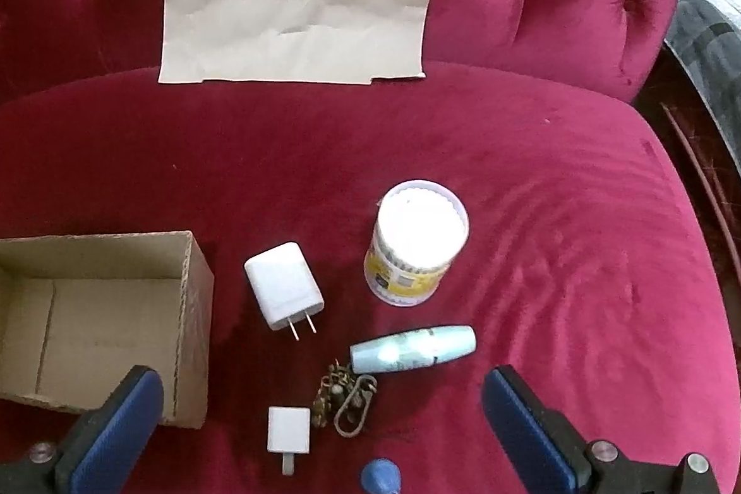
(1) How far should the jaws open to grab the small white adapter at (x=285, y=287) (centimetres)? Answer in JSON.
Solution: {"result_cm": 4.1}
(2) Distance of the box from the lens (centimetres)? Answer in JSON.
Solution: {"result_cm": 26.4}
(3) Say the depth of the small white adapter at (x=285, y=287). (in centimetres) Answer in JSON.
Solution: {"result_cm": 26.2}
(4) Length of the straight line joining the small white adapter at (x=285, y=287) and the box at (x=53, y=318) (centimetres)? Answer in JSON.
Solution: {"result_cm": 20.2}
